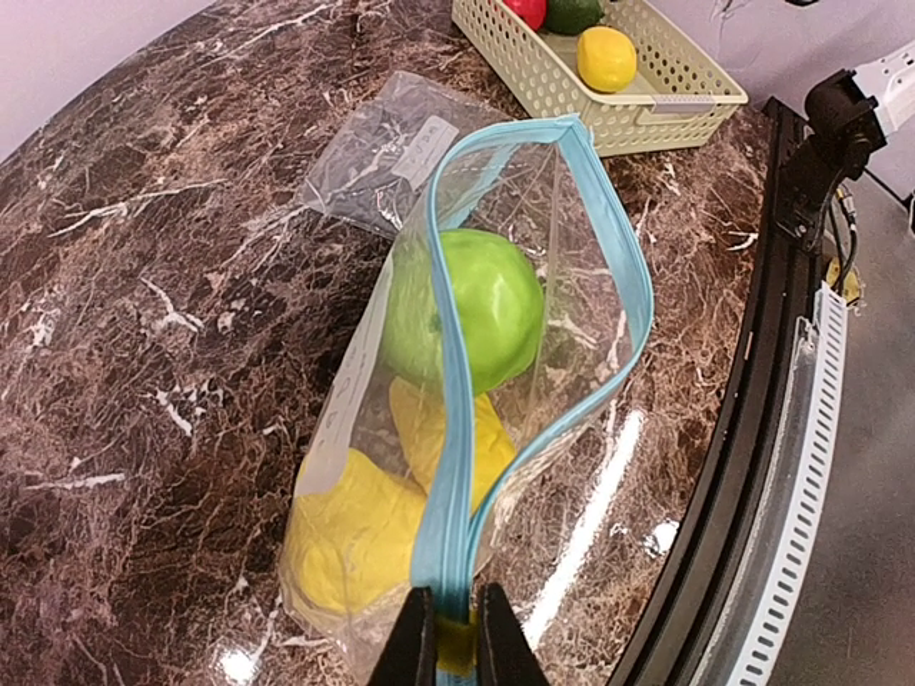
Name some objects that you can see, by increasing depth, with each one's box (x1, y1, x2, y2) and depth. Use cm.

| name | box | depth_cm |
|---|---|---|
| beige plastic basket | [452, 0, 748, 156] | 36.9 |
| yellow fruit | [578, 26, 638, 93] | 41.5 |

